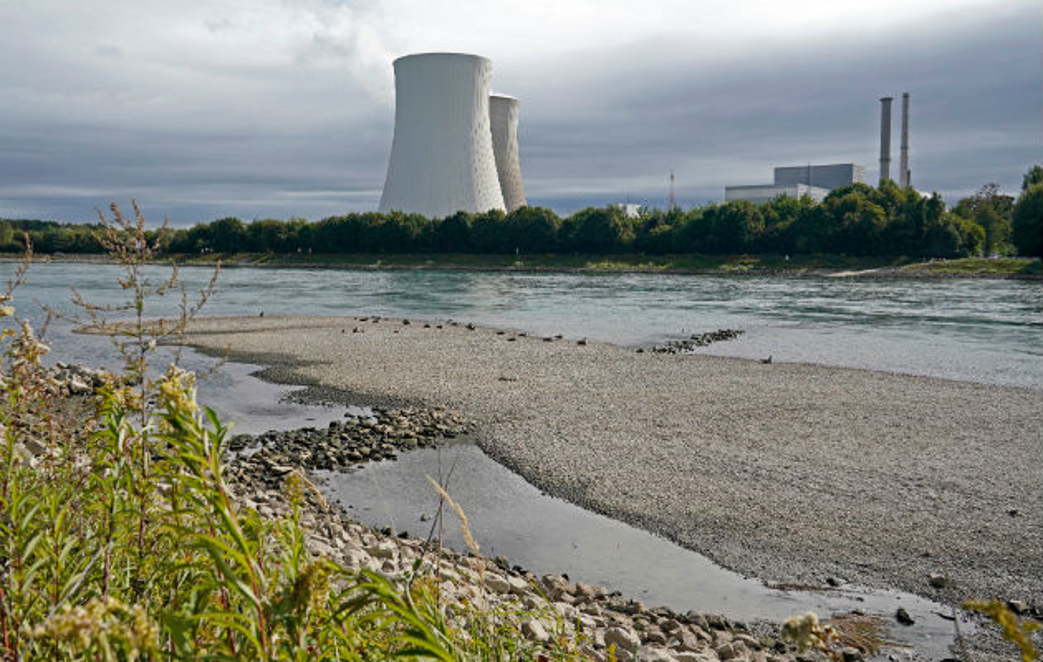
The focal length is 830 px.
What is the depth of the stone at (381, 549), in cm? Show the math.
Edge pixels: (366, 549), (396, 549)
Physical size ≈ 19.8 cm
Size in pixels = 396 - 366 = 30 px
Depth = focal length × physical size / size in pixels = 830 × 19.8 / 30 = 547.8 cm
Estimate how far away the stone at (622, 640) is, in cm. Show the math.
Edge pixels: (604, 632), (640, 645)
Physical size ≈ 18.7 cm
Size in pixels = √((640 - 604)² + (645 - 632)²) = 38 px
Depth = focal length × physical size / size in pixels = 830 × 18.7 / 38 = 408.4 cm
